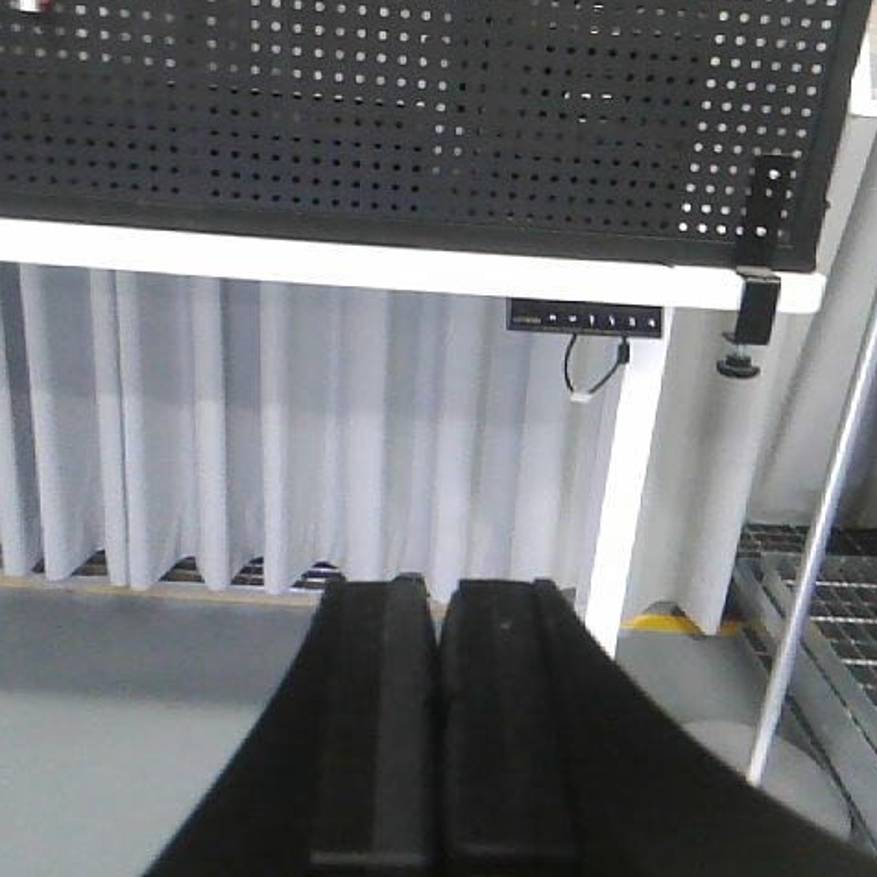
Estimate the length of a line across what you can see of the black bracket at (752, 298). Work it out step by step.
Real size ≈ 18.4 cm
Edges: (740, 377), (775, 156)
Size in pixels = √((775 - 740)² + (377 - 156)²) = 224 px
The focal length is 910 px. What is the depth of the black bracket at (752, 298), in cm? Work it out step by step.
Depth = focal length · real size / size in pixels = 910 · 18.4 / 224 = 74.8 cm
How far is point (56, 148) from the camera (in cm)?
73.1
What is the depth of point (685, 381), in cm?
155.0
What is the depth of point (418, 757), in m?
0.08
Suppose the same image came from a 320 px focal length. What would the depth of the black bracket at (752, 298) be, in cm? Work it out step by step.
Depth = focal length · real size / size in pixels = 320 · 18.4 / 224 = 26.3 cm
